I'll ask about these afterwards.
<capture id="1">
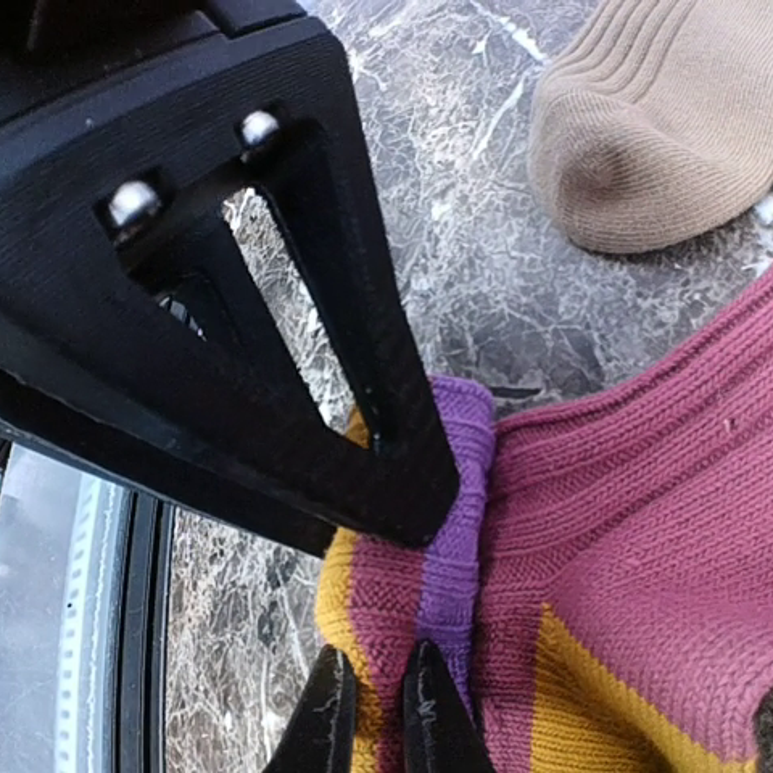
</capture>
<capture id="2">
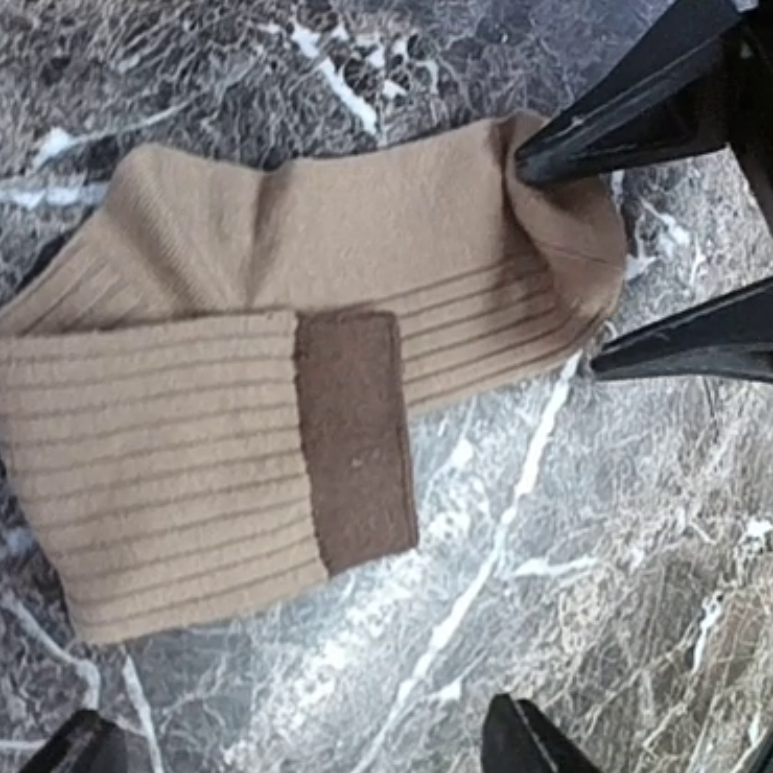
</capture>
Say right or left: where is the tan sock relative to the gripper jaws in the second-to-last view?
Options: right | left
right
